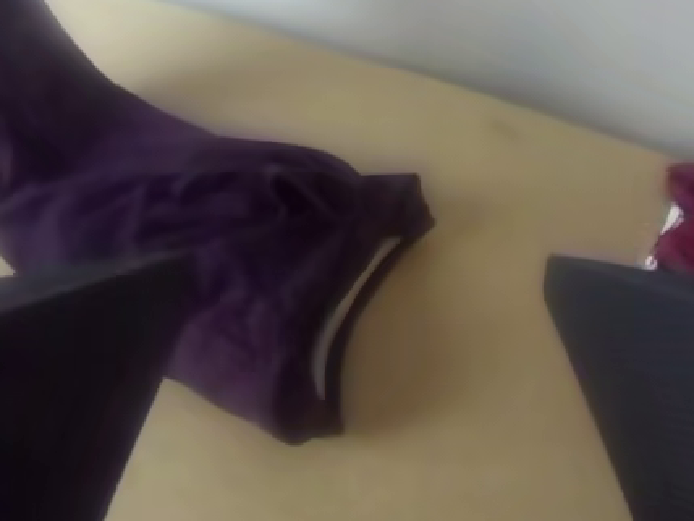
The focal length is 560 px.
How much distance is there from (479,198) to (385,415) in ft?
0.646

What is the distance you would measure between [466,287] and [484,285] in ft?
0.044

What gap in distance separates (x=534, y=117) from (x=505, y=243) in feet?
0.527

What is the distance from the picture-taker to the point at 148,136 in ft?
1.250

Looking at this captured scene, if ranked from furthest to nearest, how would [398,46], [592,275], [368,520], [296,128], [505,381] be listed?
1. [398,46]
2. [296,128]
3. [505,381]
4. [368,520]
5. [592,275]

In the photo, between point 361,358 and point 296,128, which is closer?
point 361,358

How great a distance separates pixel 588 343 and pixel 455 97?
1.486 ft

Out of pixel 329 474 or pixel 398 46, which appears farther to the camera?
pixel 398 46

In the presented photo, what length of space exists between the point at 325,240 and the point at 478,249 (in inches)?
4.93

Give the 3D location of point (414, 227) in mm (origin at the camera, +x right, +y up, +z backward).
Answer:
(48, 23, -390)

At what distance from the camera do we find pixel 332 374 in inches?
13.40

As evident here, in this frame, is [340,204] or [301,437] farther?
[340,204]

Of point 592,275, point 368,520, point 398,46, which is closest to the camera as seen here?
point 592,275

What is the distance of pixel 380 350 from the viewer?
14.15 inches

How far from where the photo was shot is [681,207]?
42.2cm

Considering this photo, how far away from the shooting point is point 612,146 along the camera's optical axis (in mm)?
485

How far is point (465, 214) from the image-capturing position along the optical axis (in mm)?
428

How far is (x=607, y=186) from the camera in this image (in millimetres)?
455

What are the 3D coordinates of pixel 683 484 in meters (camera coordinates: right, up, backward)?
(0.045, -0.034, -0.063)

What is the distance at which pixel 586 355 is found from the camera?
8.9 centimetres

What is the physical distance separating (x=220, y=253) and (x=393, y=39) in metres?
0.413

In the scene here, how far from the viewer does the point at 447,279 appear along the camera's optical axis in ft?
1.291

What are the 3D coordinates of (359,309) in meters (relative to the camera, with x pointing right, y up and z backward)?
(0.008, -0.033, -0.373)
